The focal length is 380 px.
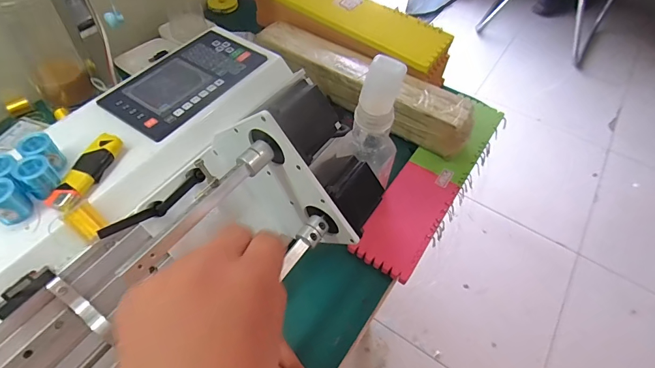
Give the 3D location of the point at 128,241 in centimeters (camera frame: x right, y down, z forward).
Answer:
(-17.0, 4.9, 32.7)

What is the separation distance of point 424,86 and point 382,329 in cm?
76.1

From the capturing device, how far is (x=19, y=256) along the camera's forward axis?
293 mm

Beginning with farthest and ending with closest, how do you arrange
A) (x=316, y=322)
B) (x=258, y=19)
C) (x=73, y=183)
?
(x=258, y=19) > (x=316, y=322) > (x=73, y=183)

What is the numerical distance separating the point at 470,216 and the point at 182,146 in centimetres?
100.9

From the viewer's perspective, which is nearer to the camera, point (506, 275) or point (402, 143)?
point (402, 143)

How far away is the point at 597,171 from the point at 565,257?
0.328m

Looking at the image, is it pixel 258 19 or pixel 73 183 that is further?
pixel 258 19

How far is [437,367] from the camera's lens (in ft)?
3.317

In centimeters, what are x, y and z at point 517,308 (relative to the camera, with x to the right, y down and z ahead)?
(52.6, 34.5, 106.0)

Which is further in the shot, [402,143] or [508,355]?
[508,355]

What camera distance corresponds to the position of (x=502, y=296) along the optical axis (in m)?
1.076

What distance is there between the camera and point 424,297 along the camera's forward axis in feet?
3.601

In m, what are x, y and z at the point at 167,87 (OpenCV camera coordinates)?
(-0.173, -0.105, 0.414)

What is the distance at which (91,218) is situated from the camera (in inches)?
12.29

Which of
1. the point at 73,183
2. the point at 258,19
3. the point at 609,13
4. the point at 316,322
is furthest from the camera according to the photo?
the point at 609,13

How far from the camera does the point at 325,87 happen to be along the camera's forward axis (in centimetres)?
58.1

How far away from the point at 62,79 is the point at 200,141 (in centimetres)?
31.1

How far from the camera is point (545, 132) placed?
1324 mm

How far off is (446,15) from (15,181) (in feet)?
5.840

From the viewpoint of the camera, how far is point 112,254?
0.319 meters

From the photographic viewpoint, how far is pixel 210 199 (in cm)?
27.6

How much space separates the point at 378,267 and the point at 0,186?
0.357 m
